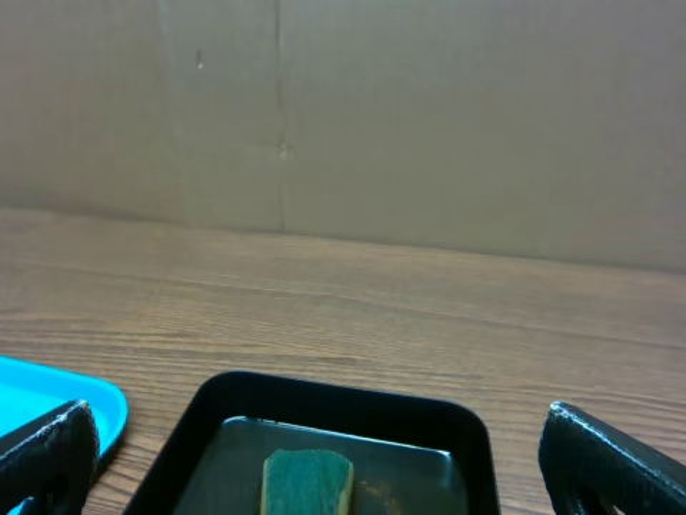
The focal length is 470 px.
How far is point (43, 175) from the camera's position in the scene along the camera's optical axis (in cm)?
69.3

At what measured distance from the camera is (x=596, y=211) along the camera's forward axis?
58.8 centimetres

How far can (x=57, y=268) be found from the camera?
0.54m

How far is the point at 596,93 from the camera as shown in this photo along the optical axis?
20.88 inches

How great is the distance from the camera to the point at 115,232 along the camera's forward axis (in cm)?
64.9

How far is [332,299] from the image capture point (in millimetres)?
506

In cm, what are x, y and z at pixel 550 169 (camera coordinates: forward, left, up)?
(57.3, -25.0, 10.6)

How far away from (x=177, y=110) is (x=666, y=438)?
0.61m

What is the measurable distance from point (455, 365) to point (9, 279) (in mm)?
499

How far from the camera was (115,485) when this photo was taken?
0.935ft

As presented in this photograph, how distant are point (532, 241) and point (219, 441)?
47.2 centimetres

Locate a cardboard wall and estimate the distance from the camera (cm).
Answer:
[435,115], 56.4 cm

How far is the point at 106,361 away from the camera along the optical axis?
0.39 meters

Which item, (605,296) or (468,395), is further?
(605,296)

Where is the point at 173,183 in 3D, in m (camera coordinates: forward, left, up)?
(0.654, 0.244, 0.106)

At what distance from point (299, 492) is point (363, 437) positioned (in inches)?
3.12

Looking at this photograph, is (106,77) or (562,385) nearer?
(562,385)
